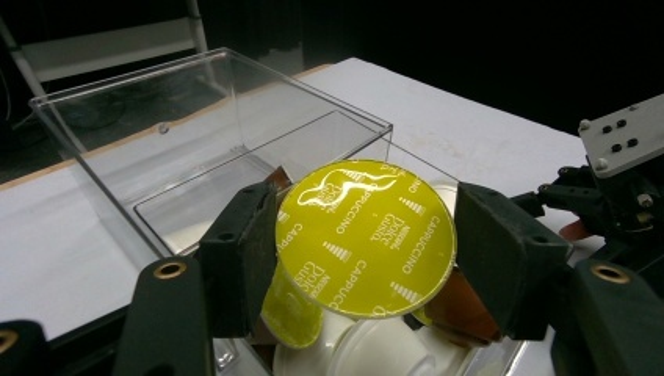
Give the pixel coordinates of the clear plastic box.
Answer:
(101,149)

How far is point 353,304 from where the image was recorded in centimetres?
8.6

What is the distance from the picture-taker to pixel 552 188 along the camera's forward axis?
0.991ft

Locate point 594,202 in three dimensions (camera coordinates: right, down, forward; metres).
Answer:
(0.206, 0.012, 0.265)

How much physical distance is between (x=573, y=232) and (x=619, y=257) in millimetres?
87

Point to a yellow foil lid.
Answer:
[368, 235]

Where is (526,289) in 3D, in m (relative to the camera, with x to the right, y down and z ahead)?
(0.040, 0.021, 0.070)

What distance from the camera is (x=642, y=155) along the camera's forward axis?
0.195 meters

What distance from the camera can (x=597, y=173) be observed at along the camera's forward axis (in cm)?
21.0

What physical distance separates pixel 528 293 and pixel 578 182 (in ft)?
0.928

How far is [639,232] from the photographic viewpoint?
22.0 cm

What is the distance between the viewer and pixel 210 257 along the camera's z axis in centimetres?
6.9

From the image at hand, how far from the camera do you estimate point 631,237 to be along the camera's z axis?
22.5 centimetres

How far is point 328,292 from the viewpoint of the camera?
0.087 metres
